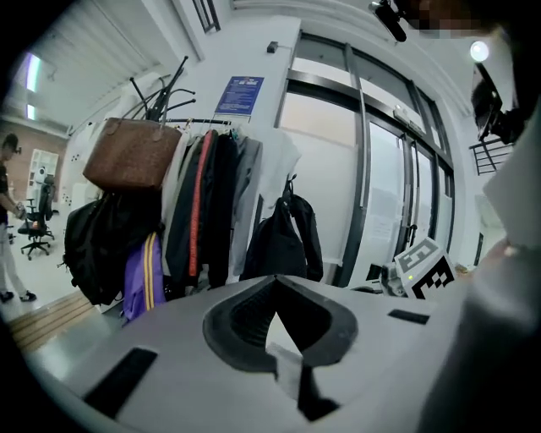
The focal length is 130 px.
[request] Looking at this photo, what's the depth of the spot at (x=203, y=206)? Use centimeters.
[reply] 45.9 cm
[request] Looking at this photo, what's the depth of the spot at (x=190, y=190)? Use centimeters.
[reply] 43.6 cm
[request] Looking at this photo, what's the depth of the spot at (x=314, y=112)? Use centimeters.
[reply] 115.2 cm
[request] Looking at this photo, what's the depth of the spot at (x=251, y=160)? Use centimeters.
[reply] 54.0 cm
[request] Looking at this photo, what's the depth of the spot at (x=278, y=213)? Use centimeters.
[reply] 52.6 cm
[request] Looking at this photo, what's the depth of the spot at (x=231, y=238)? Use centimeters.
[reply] 52.5 cm
